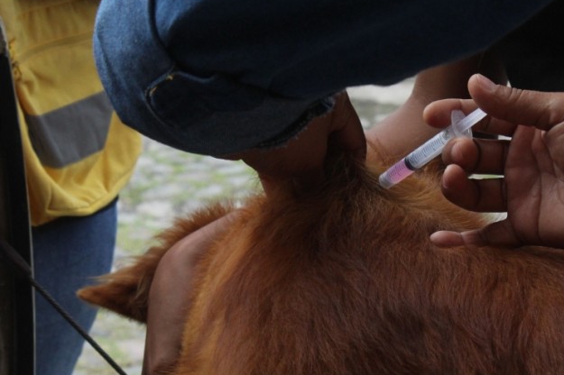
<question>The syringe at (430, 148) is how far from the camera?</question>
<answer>90.4 cm.</answer>
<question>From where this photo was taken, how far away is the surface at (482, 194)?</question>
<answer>89.9 cm.</answer>
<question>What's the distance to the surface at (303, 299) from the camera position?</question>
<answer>81.6 cm.</answer>
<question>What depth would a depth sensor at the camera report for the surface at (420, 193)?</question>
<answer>89.8 cm.</answer>
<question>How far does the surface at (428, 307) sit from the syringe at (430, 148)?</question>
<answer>13.8 cm.</answer>
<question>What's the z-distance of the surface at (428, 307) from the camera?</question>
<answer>80.8 cm.</answer>
